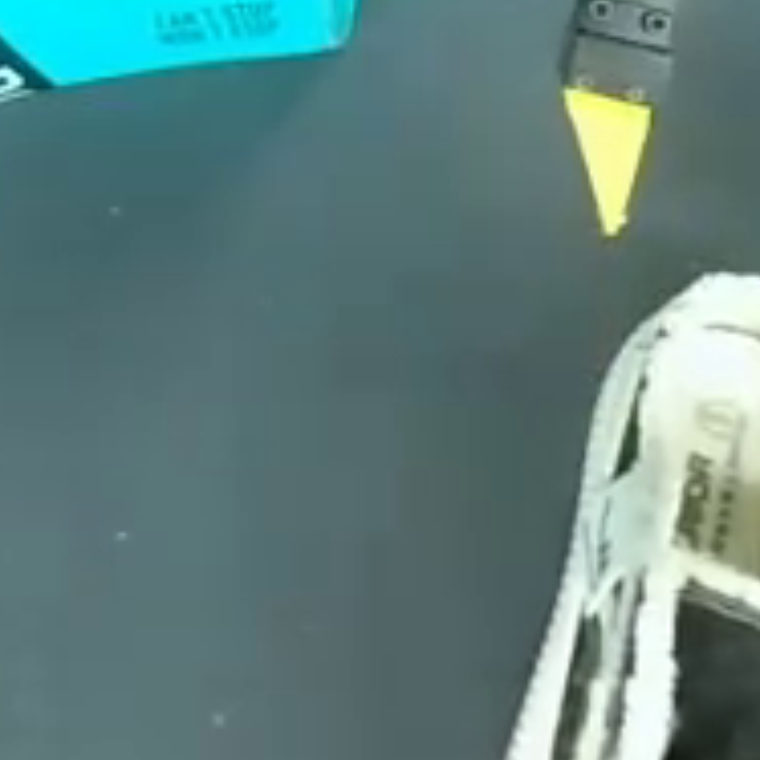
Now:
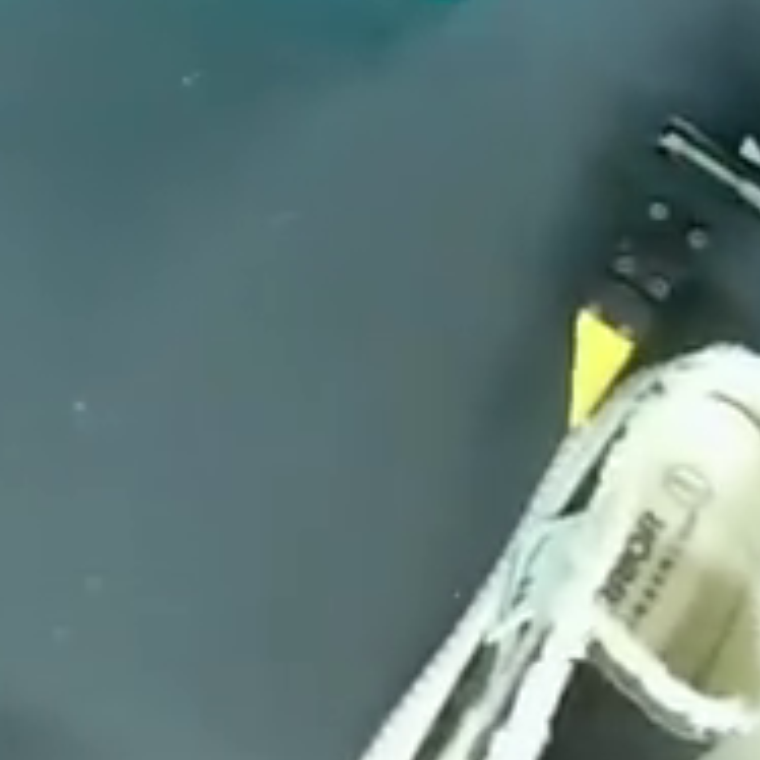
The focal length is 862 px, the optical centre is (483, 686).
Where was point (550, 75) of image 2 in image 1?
[446, 91]
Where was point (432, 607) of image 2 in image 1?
[520, 615]
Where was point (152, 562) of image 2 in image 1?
[240, 661]
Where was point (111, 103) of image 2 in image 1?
[51, 254]
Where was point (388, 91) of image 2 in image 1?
[304, 157]
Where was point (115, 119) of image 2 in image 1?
[61, 267]
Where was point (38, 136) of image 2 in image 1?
out of view
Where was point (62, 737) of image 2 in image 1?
out of view
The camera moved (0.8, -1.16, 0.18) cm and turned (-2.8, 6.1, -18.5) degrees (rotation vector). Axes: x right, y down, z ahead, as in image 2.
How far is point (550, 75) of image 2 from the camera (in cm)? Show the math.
Same point in image 1: (446, 91)
Lens distortion: too large to triangulate
Estimated depth ≈ 25.8 cm
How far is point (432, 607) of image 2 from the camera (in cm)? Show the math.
Same point in image 1: (520, 615)
Lens distortion: small
With the camera's turn undone = (520, 615) rotated by (2.8, -6.1, 18.5) degrees = (457, 574)
Parallax in y = 574 - 607 = -33 px
Pixels from centre = 574 - 686 = -112 px
Depth = (focal length × move down - pixels from centre × move ahead) / parallax = (862 × (-1.16) - (-112) × 0.18) / (-33) = (-999.92 - (-20.16)) / (-33) = -979.76 / (-33) = 29.7 cm
